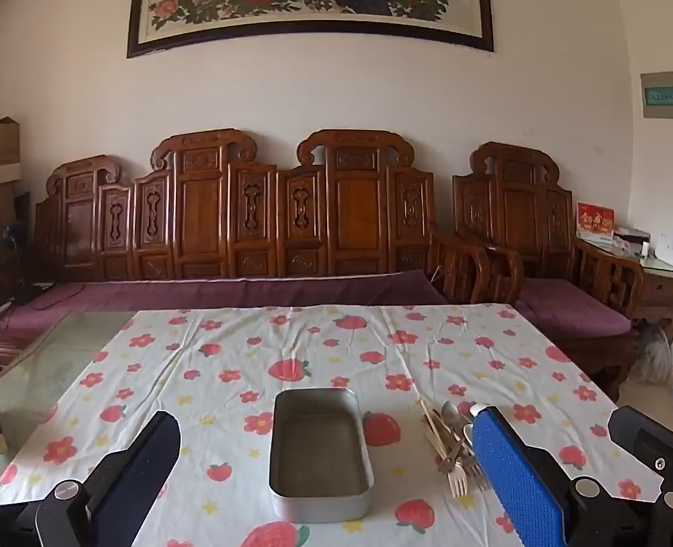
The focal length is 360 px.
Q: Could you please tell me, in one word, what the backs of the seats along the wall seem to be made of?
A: Wood
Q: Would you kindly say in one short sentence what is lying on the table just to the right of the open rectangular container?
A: A small pile of utensils, including a fork, is lying to the right of the container.
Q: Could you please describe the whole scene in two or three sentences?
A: A table covered with a white cloth patterned with strawberries and flowers holds an empty grey container and a small pile of utensils. Behind it, carved wooden seating with purple cushions stands against a pale wall, below a framed picture. Dark gripper parts, one with a blue textured surface, are visible at the lower edges.
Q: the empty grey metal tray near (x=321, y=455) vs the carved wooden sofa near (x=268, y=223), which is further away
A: The carved wooden sofa
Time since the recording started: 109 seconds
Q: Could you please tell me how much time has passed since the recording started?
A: 109 seconds have passed since the recording started.
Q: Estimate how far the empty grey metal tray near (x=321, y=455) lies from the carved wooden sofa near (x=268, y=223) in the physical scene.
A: Approx. 1.24 m
